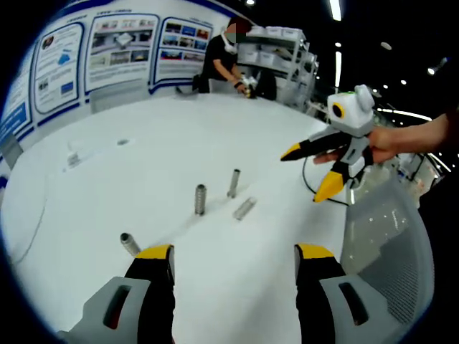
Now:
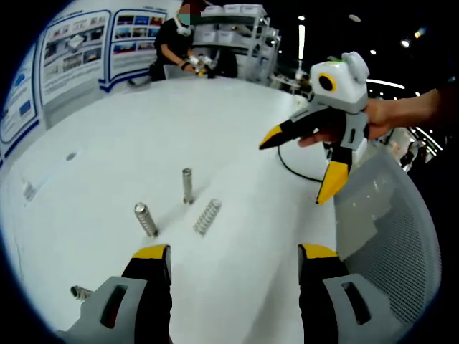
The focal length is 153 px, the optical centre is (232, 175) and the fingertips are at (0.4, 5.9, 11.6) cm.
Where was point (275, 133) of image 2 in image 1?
[294, 149]
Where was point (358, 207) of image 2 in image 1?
[367, 229]
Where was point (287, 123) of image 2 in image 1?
[305, 142]
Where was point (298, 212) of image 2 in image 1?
[316, 222]
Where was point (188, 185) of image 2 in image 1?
[235, 182]
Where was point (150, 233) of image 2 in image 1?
[198, 211]
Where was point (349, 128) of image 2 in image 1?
[351, 148]
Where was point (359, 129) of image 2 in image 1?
[359, 149]
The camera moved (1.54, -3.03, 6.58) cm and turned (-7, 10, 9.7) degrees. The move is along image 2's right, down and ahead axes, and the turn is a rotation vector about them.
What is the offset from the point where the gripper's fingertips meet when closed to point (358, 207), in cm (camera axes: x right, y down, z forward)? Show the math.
Same point in image 1: (367, 229)
Lens distortion: too large to triangulate
Estimated depth ≈ 21.9 cm
Right of the camera ≈ 25.1 cm
Down from the camera ≈ 6.3 cm
Offset = (right, down, depth) - fingertips = (25.1, 6.3, 21.9) - (0.4, 5.9, 11.6) = (24.7, 0.4, 10.3) cm
Is that point where the fingertips would close? no
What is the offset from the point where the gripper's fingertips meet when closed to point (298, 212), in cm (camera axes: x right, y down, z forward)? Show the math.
Same point in image 1: (316, 222)
Lens distortion: large, but it mostly cancels out here
With the camera's turn undone = (316, 222) rotated by (7, -10, -9.7) degrees = (287, 188)
Disparity in y = 188 - 212 = -24 px
Pixels from centre = 188 - 175 = 13 px
Depth = (focal length × move down - pixels from centre × move ahead) / disparity = (153 × (-3.03) - 13 × 6.58) / (-24) = (-463.59 - 85.54) / (-24) = -549.13 / (-24) = 22.9 cm
Right of the camera ≈ 11.0 cm
Down from the camera ≈ 6.1 cm
Offset = (right, down, depth) - fingertips = (11.0, 6.1, 22.9) - (0.4, 5.9, 11.6) = (10.6, 0.2, 11.3) cm
Is that point where the fingertips would close? no
